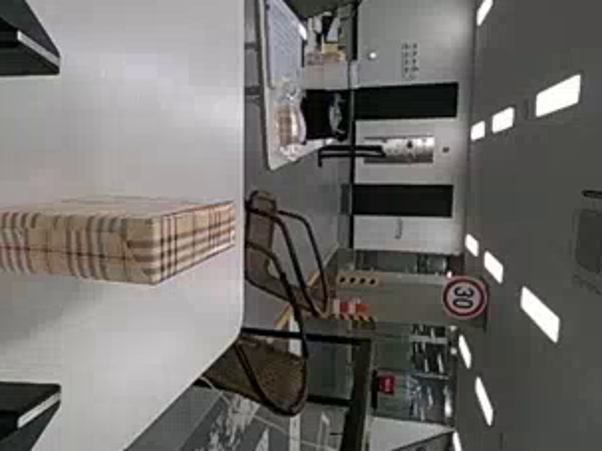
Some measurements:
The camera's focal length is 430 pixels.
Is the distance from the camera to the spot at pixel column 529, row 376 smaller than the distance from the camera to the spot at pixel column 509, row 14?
yes

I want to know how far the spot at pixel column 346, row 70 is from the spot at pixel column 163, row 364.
~1.25 metres

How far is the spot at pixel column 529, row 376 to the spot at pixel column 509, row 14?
~5.41 metres

